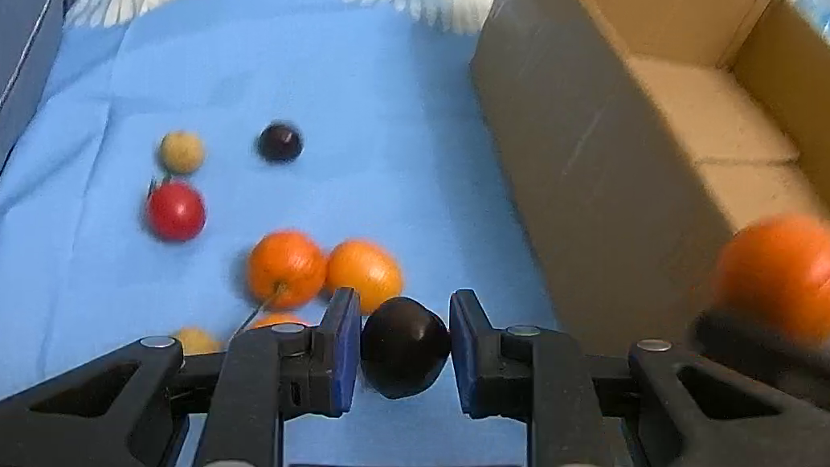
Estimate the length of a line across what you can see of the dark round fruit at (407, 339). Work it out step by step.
Actual size ≈ 2.4 cm
Edge pixels: (375, 389), (427, 309)
Size in pixels = √((427 − 375)² + (389 − 309)²) = 95 px
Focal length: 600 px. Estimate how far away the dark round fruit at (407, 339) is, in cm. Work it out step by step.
Depth = focal length × actual size ÷ size in pixels = 600 × 2.4 ÷ 95 = 15.2 cm
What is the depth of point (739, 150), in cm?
44.5
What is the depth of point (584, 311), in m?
0.30
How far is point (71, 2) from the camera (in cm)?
46.2
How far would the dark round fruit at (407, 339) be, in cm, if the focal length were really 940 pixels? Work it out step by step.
Depth = focal length × actual size ÷ size in pixels = 940 × 2.4 ÷ 95 = 23.7 cm
